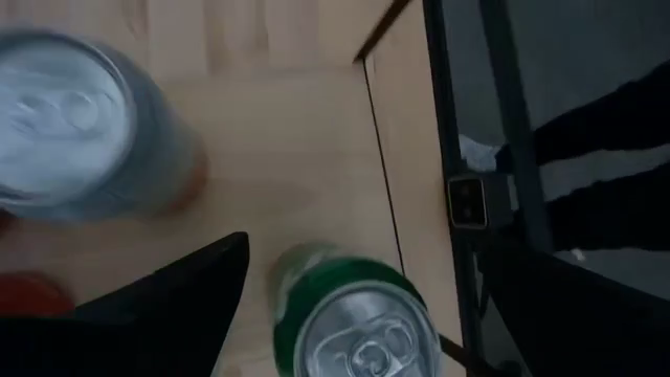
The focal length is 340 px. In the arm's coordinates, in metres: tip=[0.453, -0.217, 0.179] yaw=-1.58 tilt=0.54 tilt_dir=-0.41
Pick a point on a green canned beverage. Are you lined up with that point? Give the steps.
Green canned beverage: at (354, 329)
Where the gripper would land: (308, 246)
Offset right in the image: about -0.003 m
Offset up in the image: about -0.027 m
Image right, in the arm's axes = (cos(yaw), sin(yaw)) = (cos(-1.58), sin(-1.58)) = (-0.009, -1.000)
Image up, in the arm's axes = (-sin(yaw), cos(yaw)) = (1.000, -0.009)
Move = offset right * image right + offset up * image up = -0.003 * (-0.009, -1.000) + (-0.027) * (1.000, -0.009) = (-0.027, 0.003) m
Target = tip + move = (0.453, -0.217) + (-0.027, 0.003) = (0.426, -0.214) m
Distance to move = sqrt((-0.027)^2 + 0.003^2) = 0.027 m
Lined up (within 0.02 m)? 0.027 >= 0.02, so no
